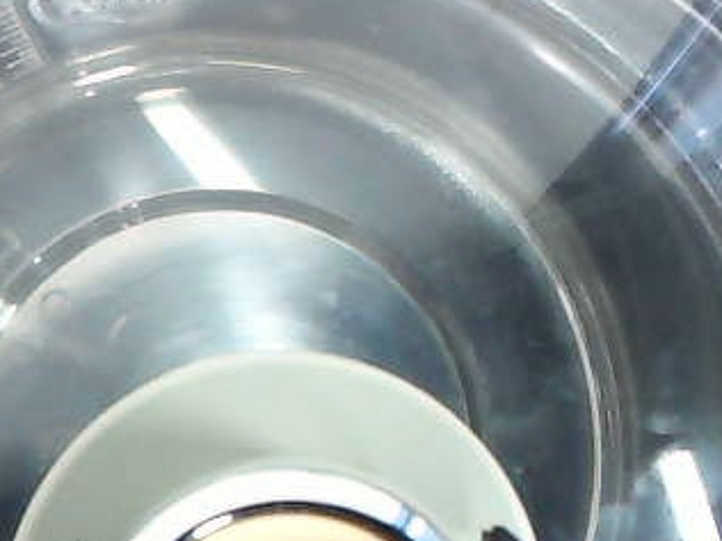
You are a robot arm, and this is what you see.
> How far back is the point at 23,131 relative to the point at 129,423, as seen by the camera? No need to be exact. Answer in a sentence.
It's 7 centimetres deeper.
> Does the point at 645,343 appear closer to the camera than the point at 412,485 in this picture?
No
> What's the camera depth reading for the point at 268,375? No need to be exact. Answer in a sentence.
It's about 13 centimetres away.
